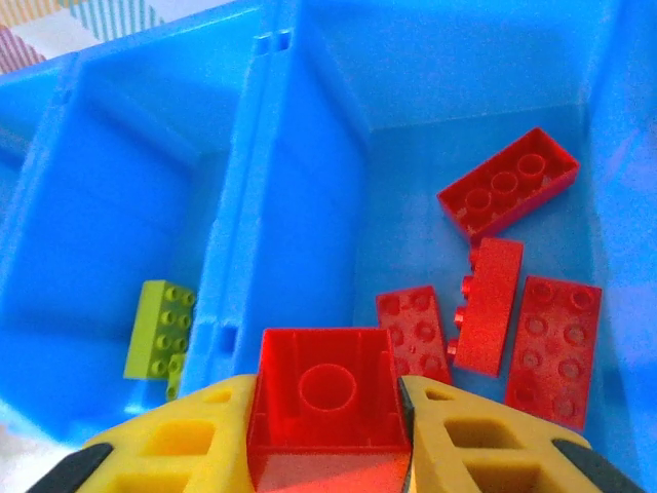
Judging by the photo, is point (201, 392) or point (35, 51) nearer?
point (201, 392)

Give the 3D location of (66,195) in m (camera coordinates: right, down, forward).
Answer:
(-0.155, -0.031, 0.240)

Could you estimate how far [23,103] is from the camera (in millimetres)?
301

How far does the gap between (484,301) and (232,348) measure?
11.8cm

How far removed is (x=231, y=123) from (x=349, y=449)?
0.27 m

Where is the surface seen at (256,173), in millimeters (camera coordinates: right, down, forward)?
(-27, -30, 164)

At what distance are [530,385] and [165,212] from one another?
0.875 ft

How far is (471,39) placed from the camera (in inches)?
7.92

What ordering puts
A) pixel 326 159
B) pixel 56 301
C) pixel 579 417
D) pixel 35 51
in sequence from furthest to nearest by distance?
pixel 35 51 > pixel 56 301 > pixel 326 159 > pixel 579 417

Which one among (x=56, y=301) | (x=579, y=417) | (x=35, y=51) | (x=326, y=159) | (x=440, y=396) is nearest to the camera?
(x=440, y=396)

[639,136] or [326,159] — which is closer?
[639,136]

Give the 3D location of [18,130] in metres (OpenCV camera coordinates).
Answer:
(-0.257, -0.098, 0.336)

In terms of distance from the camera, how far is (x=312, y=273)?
0.20 meters

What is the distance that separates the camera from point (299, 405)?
7.8 cm

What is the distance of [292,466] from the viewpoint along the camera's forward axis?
72 mm

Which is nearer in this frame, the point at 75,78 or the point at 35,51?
the point at 75,78

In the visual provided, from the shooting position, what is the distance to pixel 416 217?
247 millimetres

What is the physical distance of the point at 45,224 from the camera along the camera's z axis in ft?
0.75

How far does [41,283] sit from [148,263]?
0.07 m

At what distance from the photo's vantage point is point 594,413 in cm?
18.0

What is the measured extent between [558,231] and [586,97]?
76mm

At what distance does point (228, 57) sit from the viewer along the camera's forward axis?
9.21 inches
